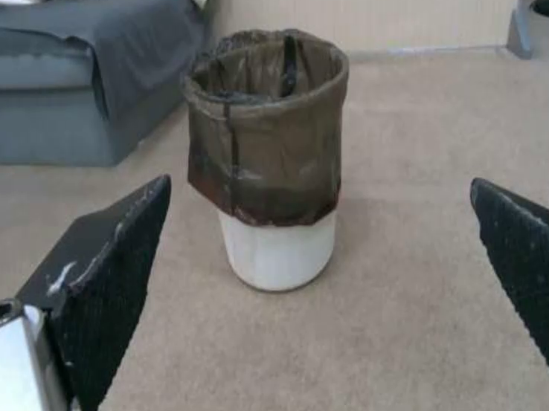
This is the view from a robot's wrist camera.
- How far away from the viewer does the point at (173,53) sit in cm?
- 112.0 centimeters
- quick q: the point at (506,400) farther from cam than the point at (509,22)? (yes/no)
- no
- how far is it the can seen at (267,157) to the point at (309,249)
(Unit: cm)
- 14.1 centimeters
- quick q: the point at (251,250) farther from cam than the can seen at (267,157)? (yes/no)
- yes
- From the camera's point of view, is the point at (294,292) more than 80 centimeters away? (yes/no)
- no
- Does the point at (309,249) lie beyond 100 centimeters of the camera? (yes/no)
- no
- Depth reading at the point at (323,363) in cm?
- 47.8 centimeters
